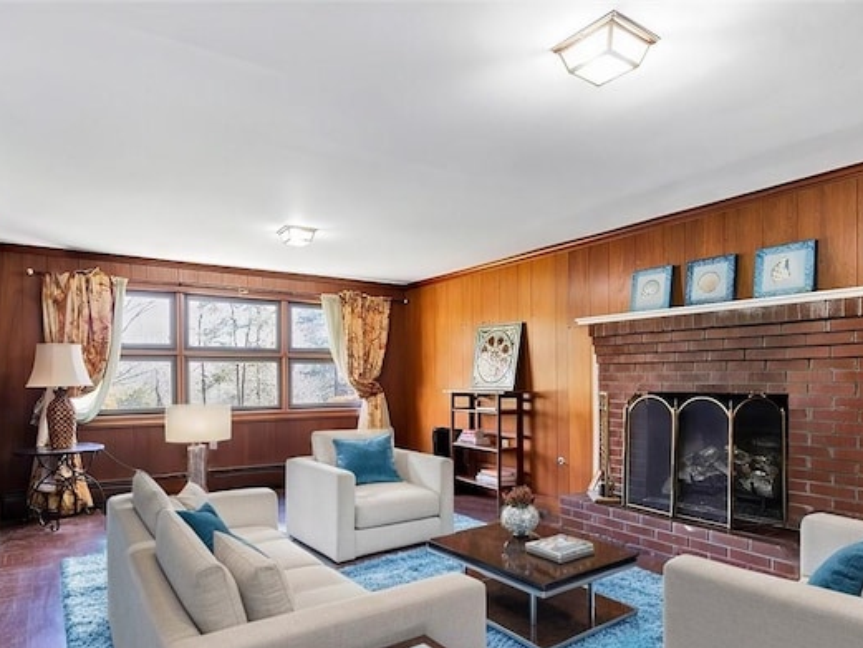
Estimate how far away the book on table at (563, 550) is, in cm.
275.8
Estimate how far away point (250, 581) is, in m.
1.566
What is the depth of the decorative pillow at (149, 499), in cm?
224.2
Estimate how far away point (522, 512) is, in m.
3.006
